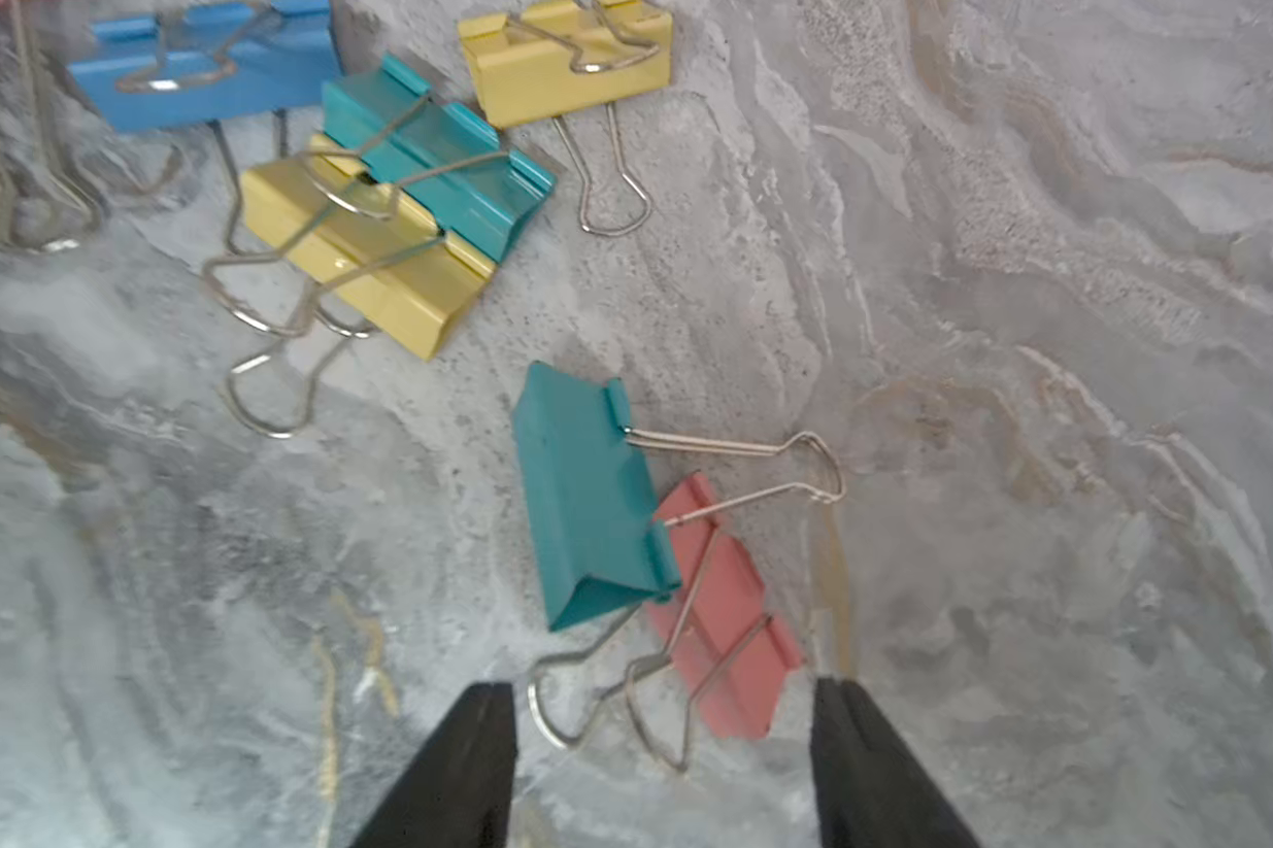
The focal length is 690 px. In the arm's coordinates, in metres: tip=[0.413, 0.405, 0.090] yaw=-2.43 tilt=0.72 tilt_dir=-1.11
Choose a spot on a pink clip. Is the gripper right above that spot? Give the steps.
Pink clip: at (724, 612)
Where the gripper would land: (603, 622)
Error right in the picture ~ 0.028 m
Error up in the picture ~ 0.002 m
Picture right, in the arm's axes = (cos(yaw), sin(yaw)) = (cos(-2.43), sin(-2.43)) = (-0.757, -0.653)
Picture up, in the arm's axes = (-sin(yaw), cos(yaw)) = (0.653, -0.757)
Move = error right * picture right + error up * picture up = 0.028 * (-0.757, -0.653) + 0.002 * (0.653, -0.757) = (-0.020, -0.020) m
Goal = tip + move = (0.413, 0.405) + (-0.020, -0.020) = (0.393, 0.385) m
Length of the move = sqrt((-0.020)**2 + (-0.020)**2) = 0.028 m
Lined up (within 0.02 m)? 0.028 >= 0.02, so no
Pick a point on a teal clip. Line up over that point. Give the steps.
Teal clip: at (585, 496)
Where the gripper would land: (603, 622)
Error right in the picture ~ -0.008 m
Error up in the picture ~ 0.027 m
Picture right, in the arm's axes = (cos(yaw), sin(yaw)) = (cos(-2.43), sin(-2.43)) = (-0.757, -0.653)
Picture up, in the arm's axes = (-sin(yaw), cos(yaw)) = (0.653, -0.757)
Move = error right * picture right + error up * picture up = -0.008 * (-0.757, -0.653) + 0.027 * (0.653, -0.757) = (0.024, -0.015) m
Goal = tip + move = (0.413, 0.405) + (0.024, -0.015) = (0.437, 0.390) m
Length of the move = sqrt(0.024**2 + (-0.015)**2) = 0.028 m
Lined up already (within 0.02 m)? 0.028 >= 0.02, so no
